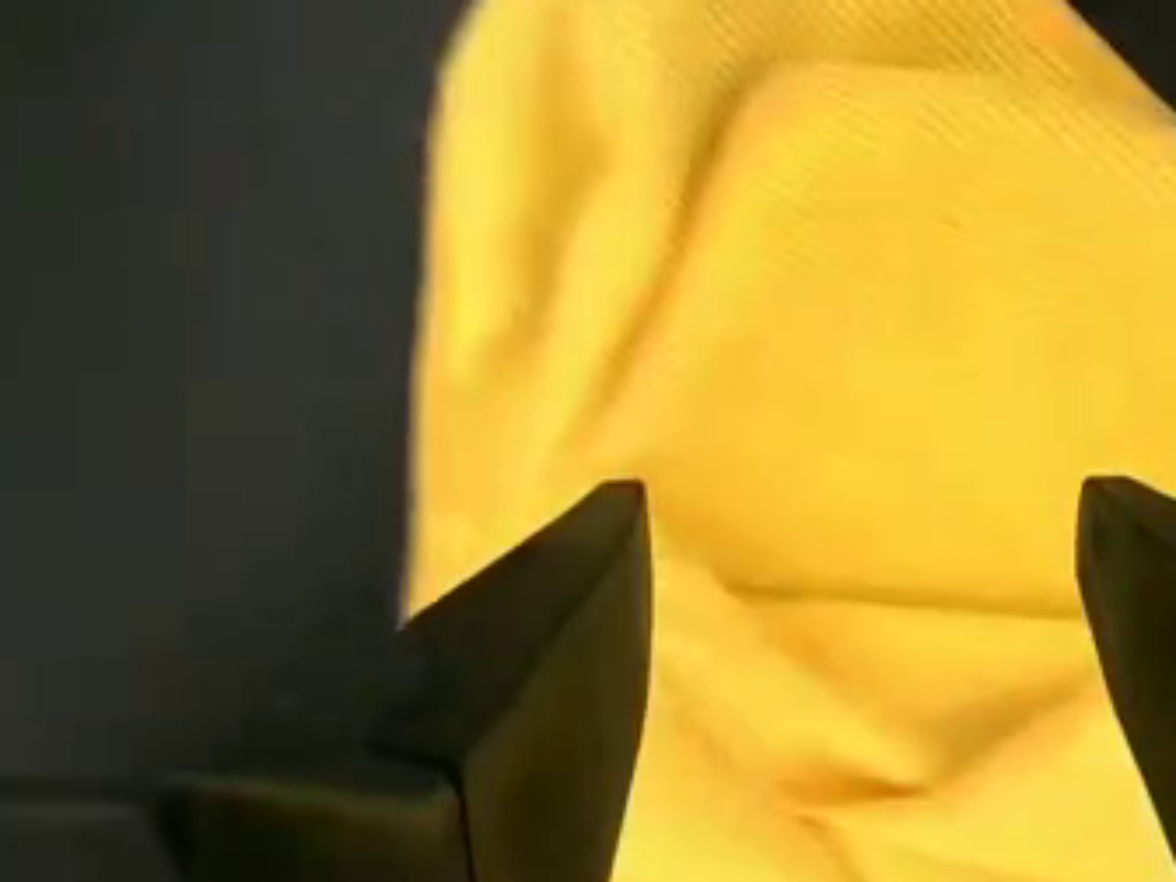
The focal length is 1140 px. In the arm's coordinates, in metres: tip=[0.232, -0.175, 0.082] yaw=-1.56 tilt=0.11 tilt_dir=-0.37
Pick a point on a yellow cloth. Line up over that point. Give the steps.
Yellow cloth: at (859, 278)
Going straight down, the gripper lands at: (801, 353)
Offset right in the picture ≈ 0.009 m
Offset up in the picture ≈ 0.012 m
Picture right, in the arm's axes = (cos(yaw), sin(yaw)) = (cos(-1.56), sin(-1.56)) = (0.011, -1.000)
Picture up, in the arm's axes = (-sin(yaw), cos(yaw)) = (1.000, 0.011)
Move = offset right × picture right + offset up × picture up = 0.009 × (0.011, -1.000) + 0.012 × (1.000, 0.011) = (0.012, -0.009) m
Goal = tip + move = (0.232, -0.175) + (0.012, -0.009) = (0.244, -0.184) m
Distance to move = √(0.012² + (-0.009)²) = 0.015 m
Already lined up (within 0.02 m)? 0.015 < 0.02, so yes
